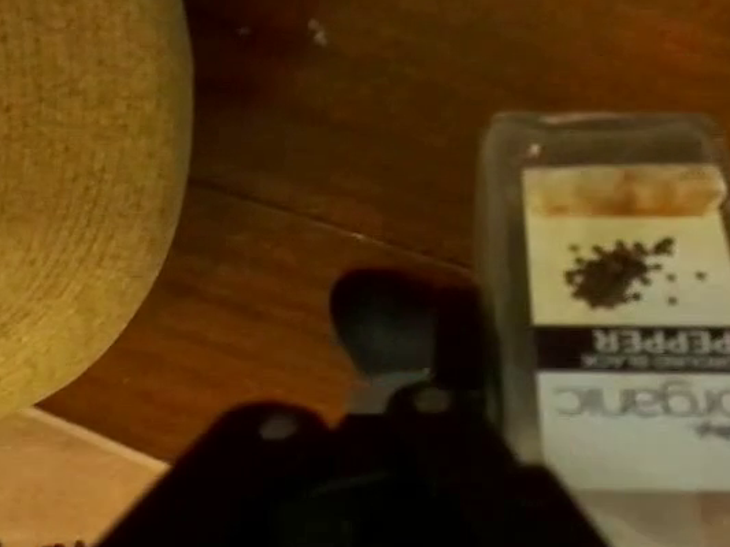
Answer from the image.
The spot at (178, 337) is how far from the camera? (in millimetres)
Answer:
The depth is 509 mm.
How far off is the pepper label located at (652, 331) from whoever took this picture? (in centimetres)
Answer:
13.9 cm.
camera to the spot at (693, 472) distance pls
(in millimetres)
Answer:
Maybe 127 mm.
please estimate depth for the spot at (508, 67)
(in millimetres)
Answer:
Estimated at 383 mm.
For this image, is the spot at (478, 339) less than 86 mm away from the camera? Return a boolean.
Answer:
false
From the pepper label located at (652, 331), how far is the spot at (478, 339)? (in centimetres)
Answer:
2.5 cm
